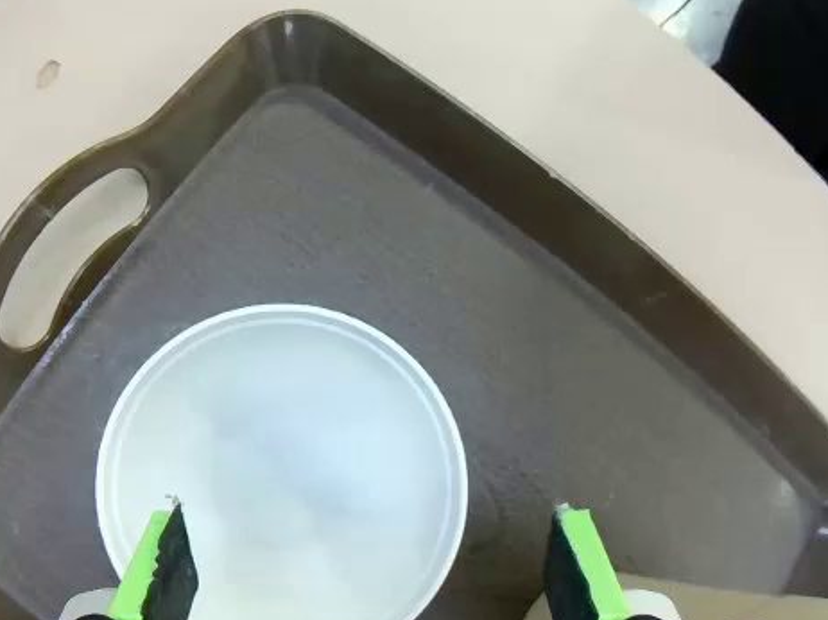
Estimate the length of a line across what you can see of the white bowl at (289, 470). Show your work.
Physical span ~ 11.4 cm
Edge pixels: (153, 355), (416, 617)
Span in pixels = sqrt((416 - 153)**2 + (617 - 355)**2) = 371 px
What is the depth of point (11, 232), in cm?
21.0
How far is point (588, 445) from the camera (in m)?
0.261
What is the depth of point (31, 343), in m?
0.236
